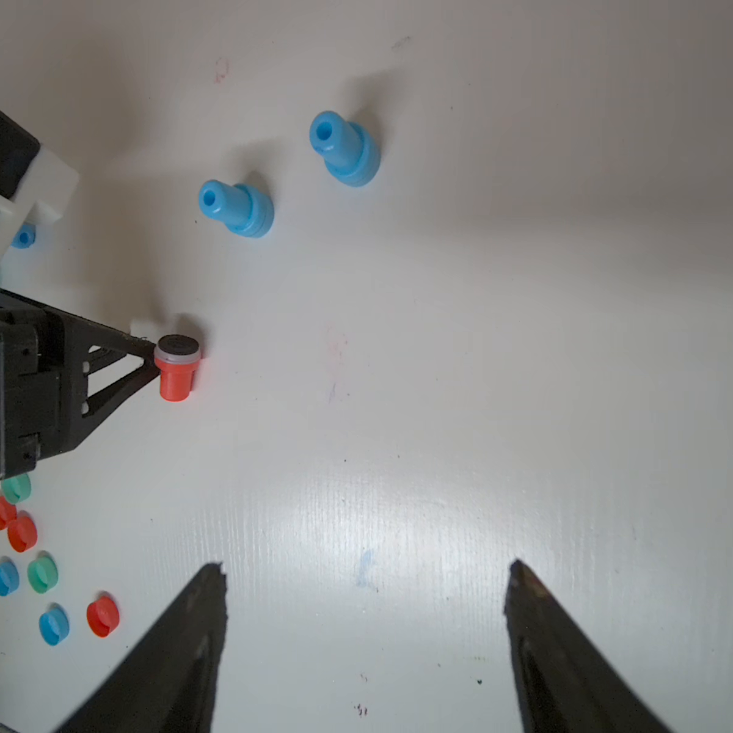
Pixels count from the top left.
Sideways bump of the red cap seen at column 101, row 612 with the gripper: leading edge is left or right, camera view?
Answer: Left
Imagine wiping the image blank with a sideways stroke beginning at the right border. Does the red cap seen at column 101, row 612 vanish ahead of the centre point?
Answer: No
